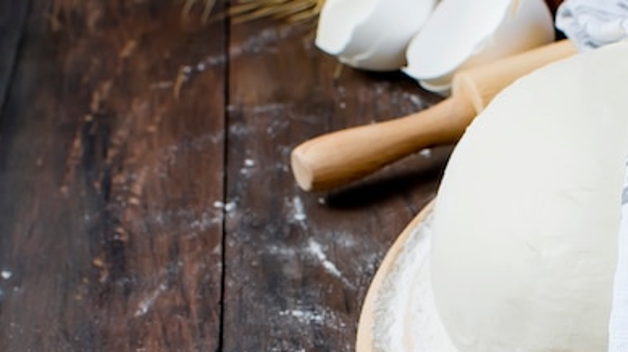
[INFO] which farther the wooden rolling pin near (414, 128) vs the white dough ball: The wooden rolling pin.
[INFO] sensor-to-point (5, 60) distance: 0.756 m.
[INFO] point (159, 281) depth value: 0.607 m.
